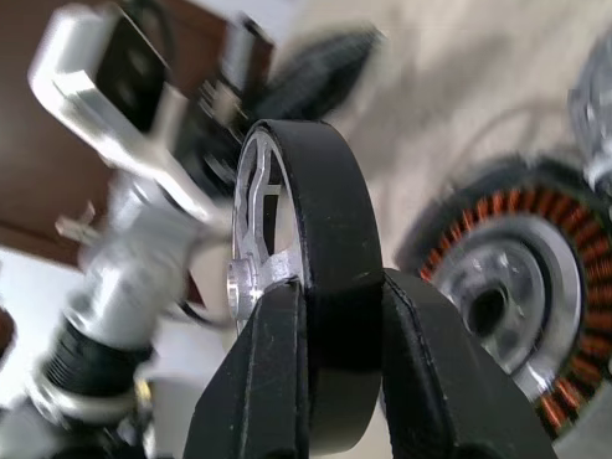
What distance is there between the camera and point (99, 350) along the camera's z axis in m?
0.279

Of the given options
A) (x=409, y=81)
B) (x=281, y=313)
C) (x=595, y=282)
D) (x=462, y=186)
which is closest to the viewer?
(x=281, y=313)

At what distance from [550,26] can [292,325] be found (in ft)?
0.638

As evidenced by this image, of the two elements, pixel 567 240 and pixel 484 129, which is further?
pixel 484 129

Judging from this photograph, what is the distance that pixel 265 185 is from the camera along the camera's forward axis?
0.143m

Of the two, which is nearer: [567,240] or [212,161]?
[567,240]

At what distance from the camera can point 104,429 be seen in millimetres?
299

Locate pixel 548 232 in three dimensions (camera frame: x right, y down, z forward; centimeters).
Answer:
(7.6, 0.1, 15.6)

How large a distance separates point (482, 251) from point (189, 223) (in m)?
0.167

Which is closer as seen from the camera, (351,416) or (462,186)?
(351,416)

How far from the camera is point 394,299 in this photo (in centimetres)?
7.9

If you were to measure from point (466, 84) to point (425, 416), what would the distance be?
0.219 meters

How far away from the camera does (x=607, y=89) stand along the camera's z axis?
0.470ft

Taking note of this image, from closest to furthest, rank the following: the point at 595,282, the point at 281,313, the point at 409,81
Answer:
the point at 281,313, the point at 595,282, the point at 409,81

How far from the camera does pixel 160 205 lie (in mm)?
268

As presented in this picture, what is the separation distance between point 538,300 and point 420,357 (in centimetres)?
10.2

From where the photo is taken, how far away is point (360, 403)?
0.088 m

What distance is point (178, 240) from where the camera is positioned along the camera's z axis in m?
0.284

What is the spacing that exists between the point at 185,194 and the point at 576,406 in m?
0.174

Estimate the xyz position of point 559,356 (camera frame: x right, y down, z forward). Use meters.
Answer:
(0.072, 0.036, 0.139)

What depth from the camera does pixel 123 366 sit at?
0.950ft

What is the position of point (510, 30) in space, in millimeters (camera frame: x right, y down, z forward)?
(94, -91, 229)

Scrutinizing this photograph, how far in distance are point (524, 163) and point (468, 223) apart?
0.105ft
